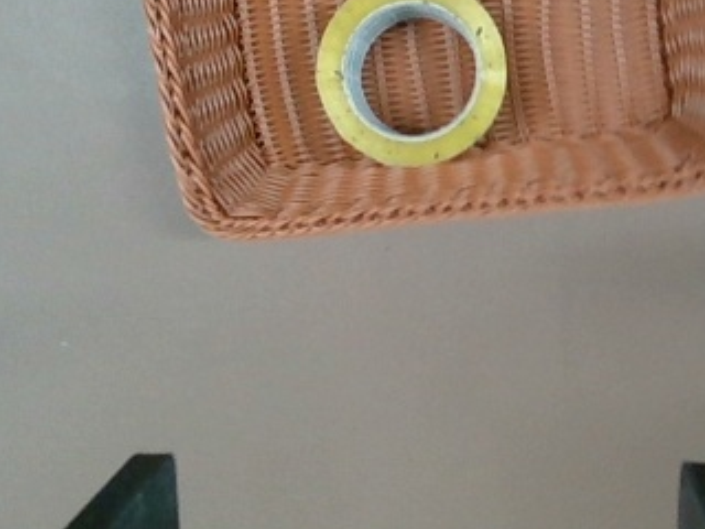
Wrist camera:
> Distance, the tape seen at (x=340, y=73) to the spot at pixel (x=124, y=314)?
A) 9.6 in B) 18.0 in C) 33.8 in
A) 9.6 in
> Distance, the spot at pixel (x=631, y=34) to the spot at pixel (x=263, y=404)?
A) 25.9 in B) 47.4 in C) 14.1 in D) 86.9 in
C) 14.1 in
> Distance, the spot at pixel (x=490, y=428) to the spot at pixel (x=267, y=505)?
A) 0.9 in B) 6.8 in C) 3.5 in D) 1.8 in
B) 6.8 in
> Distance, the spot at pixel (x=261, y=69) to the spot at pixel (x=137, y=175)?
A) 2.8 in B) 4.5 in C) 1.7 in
B) 4.5 in
